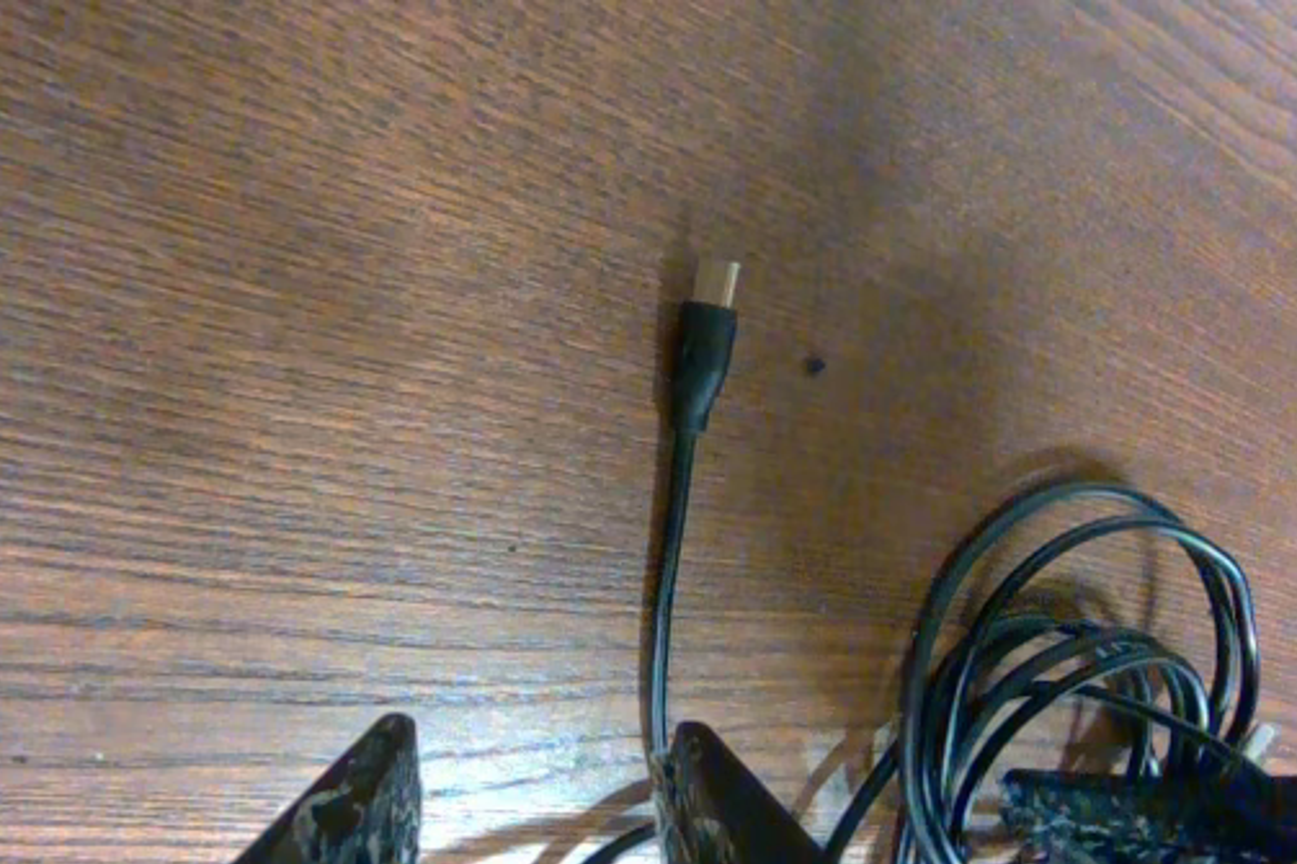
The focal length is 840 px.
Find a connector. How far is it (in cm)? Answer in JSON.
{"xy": [705, 310], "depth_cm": 14.5}
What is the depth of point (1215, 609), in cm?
22.7
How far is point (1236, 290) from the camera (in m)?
0.21
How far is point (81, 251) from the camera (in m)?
0.11
